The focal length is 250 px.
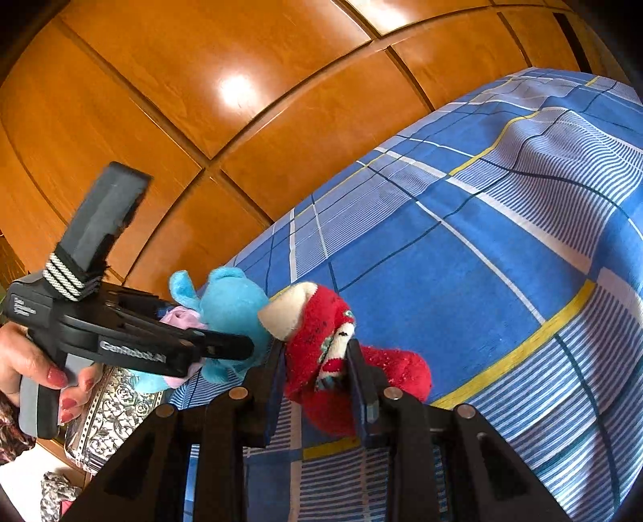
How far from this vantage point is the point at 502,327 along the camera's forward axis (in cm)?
8.6

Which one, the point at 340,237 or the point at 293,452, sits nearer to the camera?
the point at 293,452

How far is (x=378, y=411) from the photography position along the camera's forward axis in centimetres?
7.2

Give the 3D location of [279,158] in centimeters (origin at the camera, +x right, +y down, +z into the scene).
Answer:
(-6.4, -21.0, 38.8)

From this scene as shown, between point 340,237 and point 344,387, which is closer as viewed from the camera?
point 344,387

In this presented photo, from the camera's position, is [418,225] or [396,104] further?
[396,104]

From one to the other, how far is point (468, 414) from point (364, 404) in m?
0.04

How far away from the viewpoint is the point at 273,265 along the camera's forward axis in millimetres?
302

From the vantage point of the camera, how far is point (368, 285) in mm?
168

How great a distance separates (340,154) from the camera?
1.283 feet

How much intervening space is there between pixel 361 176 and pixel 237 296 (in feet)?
0.76

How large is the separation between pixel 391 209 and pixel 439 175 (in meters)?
0.06

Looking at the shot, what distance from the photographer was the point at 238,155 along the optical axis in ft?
1.24

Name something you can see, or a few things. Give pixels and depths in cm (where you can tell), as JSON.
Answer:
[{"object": "grey patterned cloth", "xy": [56, 494]}, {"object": "orange wooden wardrobe", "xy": [225, 100], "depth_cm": 31.6}, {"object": "silver patterned box", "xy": [109, 418]}]

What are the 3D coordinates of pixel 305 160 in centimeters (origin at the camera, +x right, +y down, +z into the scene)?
(-1.8, -20.8, 39.5)

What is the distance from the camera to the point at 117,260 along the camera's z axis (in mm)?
461

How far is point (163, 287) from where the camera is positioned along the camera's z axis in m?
0.52

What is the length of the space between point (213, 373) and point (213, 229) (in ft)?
1.14
